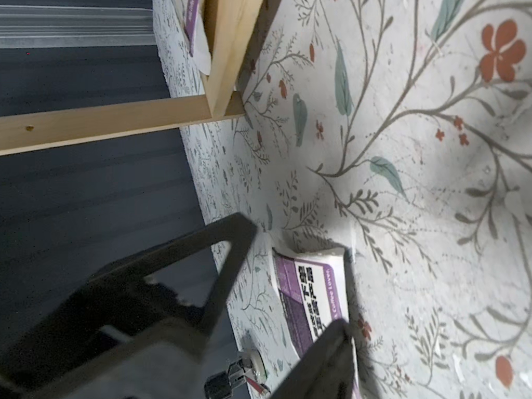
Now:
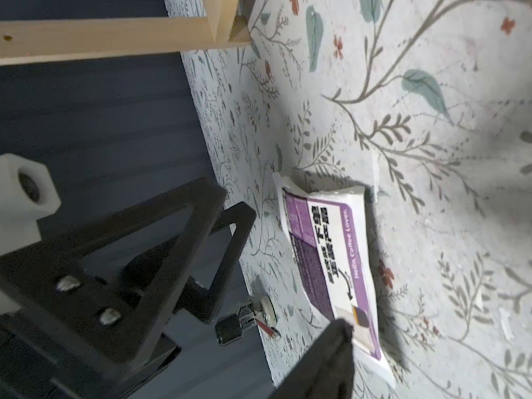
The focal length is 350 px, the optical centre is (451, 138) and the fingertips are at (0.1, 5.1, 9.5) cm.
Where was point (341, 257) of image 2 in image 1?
[325, 313]
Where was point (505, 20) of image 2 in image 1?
[438, 131]
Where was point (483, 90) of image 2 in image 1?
[428, 179]
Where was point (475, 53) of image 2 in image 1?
[420, 151]
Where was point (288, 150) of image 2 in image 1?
[278, 211]
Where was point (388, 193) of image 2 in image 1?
[364, 254]
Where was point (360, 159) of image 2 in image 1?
[340, 224]
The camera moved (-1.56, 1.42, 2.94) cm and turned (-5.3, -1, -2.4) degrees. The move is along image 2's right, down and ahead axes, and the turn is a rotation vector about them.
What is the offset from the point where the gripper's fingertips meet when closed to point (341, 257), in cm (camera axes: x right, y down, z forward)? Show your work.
Same point in image 1: (325, 313)
Lens distortion: small
With the camera's turn undone = (325, 313) rotated by (5.3, 1, 2.4) degrees = (330, 268)
Parallax in x = 330 - 341 = -11 px
Pixels from centre = 330 - 451 = -121 px
Depth = (focal length * move right - pixels from centre * move ahead) / parallax = (350 * (-1.56) - (-121) * 2.94) / (-11) = (-546 - (-355.74)) / (-11) = -190.26 / (-11) = 17.3 cm
Right of the camera ~ -5.5 cm
Down from the camera ~ 5.5 cm
From the fingertips = (right, down, depth) - fingertips = (-5.5, 5.5, 17.3) - (0.1, 5.1, 9.5) = (-5.6, 0.4, 7.8) cm
Between the fingers? no
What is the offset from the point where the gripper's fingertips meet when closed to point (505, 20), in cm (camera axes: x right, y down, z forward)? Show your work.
Same point in image 1: (438, 131)
Lens distortion: small, but non-square pixels can throw off triangulation
Depth ~ 8.8 cm
Right of the camera ~ 1.3 cm
Down from the camera ~ -2.8 cm
From the fingertips = (right, down, depth) - fingertips = (1.3, -2.8, 8.8) - (0.1, 5.1, 9.5) = (1.2, -7.9, -0.7) cm
Between the fingers? no
